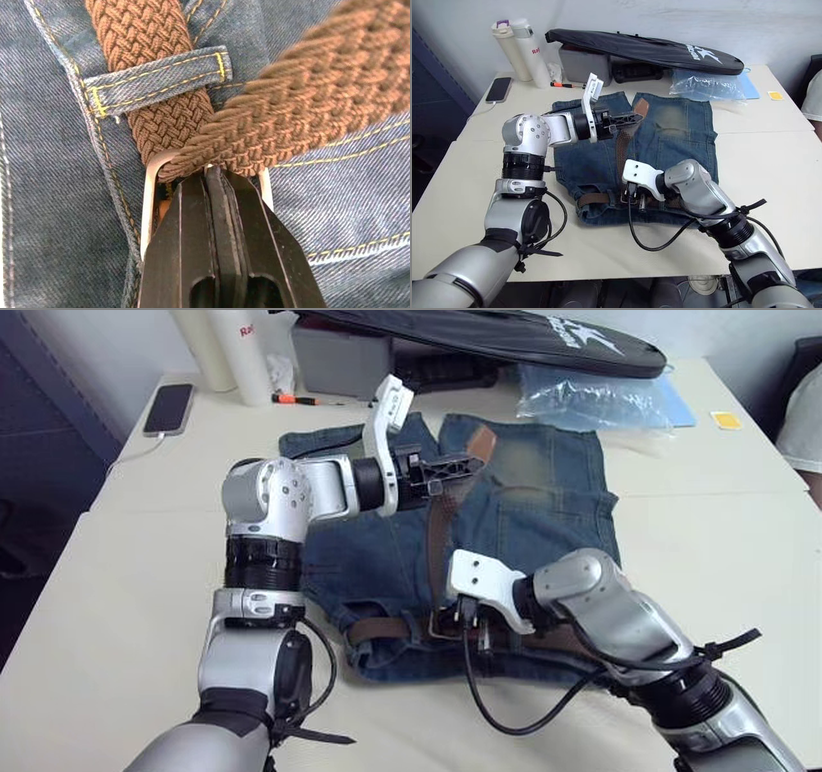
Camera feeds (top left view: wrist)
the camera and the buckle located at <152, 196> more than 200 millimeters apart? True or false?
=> False
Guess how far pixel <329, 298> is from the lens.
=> 10.3 centimeters from the camera.
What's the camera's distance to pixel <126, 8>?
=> Depth: 9.7 centimeters.
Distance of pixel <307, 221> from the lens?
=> Around 10.4 centimeters.
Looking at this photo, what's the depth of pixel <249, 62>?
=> Looks like 11.4 centimeters.
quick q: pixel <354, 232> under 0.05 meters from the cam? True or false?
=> False
